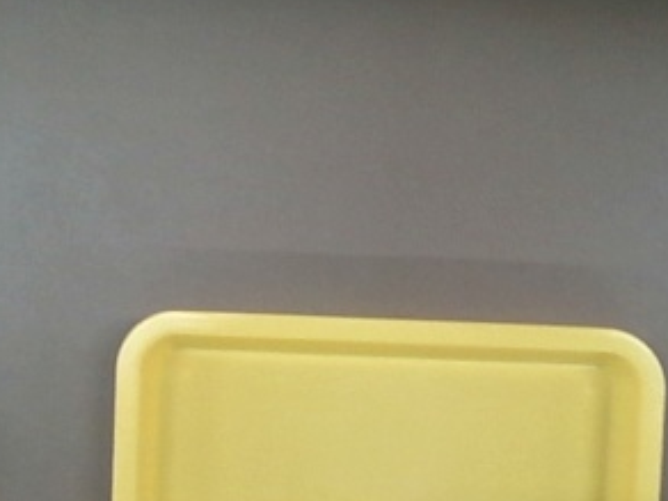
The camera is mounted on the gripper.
Prompt: Estimate how far from the lens the spot at (566, 136) is.
(1) 573 millimeters (2) 1403 millimeters (3) 897 millimeters (4) 2195 millimeters
Response: 1

Prompt: What depth would a depth sensor at the camera report for the spot at (85, 152)?
(1) 573 millimeters (2) 263 millimeters
Response: 1

Prompt: The spot at (282, 394) — depth?
(1) 300 millimeters (2) 560 millimeters
Response: 2

Prompt: distance from camera to the spot at (529, 486)?
(1) 556 millimeters (2) 258 millimeters (3) 120 millimeters
Response: 1

